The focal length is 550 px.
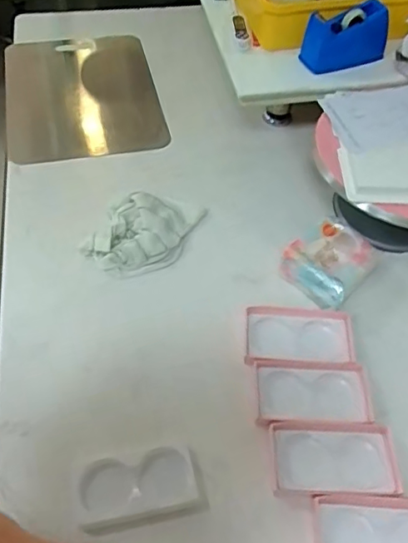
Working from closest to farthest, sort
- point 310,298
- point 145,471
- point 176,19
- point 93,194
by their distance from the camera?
1. point 145,471
2. point 310,298
3. point 93,194
4. point 176,19

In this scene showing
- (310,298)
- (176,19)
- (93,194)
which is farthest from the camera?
(176,19)

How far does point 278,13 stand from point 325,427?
0.65 metres

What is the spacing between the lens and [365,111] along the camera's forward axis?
2.726 ft

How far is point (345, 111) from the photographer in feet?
2.76

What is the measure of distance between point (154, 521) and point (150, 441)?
0.09 metres

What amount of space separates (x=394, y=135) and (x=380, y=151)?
4.4cm

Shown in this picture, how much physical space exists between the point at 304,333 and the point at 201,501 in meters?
0.26

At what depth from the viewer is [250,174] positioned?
38.86 inches

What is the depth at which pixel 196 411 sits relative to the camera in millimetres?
695

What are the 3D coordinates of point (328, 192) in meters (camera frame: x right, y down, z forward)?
(0.206, -0.132, 0.903)

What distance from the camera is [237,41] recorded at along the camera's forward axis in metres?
0.96

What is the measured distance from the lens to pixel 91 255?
831 mm

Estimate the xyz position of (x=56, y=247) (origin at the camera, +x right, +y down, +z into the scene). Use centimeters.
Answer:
(-22.5, -3.7, 82.4)

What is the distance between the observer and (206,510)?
0.64 m

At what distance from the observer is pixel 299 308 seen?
0.79 m

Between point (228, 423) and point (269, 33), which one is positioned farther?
point (269, 33)

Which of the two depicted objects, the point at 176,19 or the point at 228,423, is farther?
the point at 176,19

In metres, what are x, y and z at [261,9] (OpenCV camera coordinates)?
(0.102, -0.460, 0.928)

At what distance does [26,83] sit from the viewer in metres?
1.25

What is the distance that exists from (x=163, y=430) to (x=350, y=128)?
0.51 meters

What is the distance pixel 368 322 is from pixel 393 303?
0.05 metres

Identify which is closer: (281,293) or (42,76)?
(281,293)
